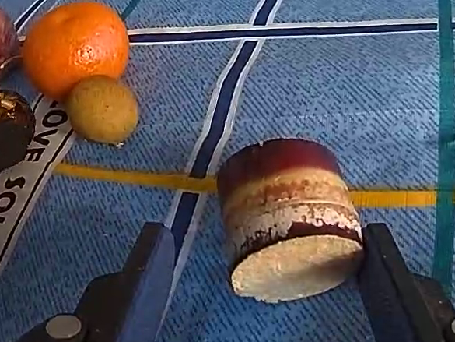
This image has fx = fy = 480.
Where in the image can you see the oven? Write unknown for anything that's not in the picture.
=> unknown
What does the short cylinder measure across (centimetres)? Write unknown for anything that's not in the picture.
=> 3.2
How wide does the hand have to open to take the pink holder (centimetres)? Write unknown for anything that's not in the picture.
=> unknown
